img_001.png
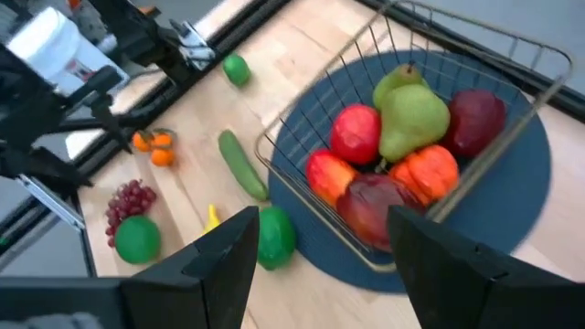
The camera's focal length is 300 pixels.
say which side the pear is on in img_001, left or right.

right

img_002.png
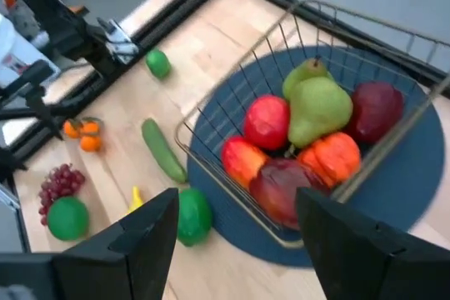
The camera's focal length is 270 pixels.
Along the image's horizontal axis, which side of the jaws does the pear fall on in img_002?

right

